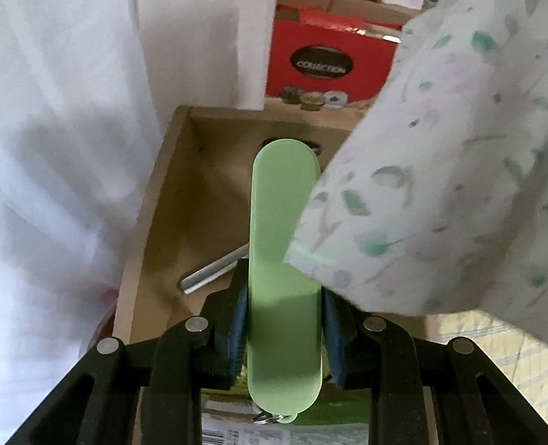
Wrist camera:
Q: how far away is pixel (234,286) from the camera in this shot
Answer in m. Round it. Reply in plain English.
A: 0.10 meters.
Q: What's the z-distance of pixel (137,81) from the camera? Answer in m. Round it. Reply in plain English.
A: Roughly 0.19 meters from the viewpoint.
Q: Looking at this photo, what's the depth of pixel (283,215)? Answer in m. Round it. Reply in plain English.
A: Depth: 0.11 meters.
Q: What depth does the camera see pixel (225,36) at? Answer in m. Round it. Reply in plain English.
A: Close to 0.23 meters.
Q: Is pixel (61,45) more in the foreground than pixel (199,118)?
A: Yes.
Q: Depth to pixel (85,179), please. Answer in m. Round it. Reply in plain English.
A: Maybe 0.22 meters.
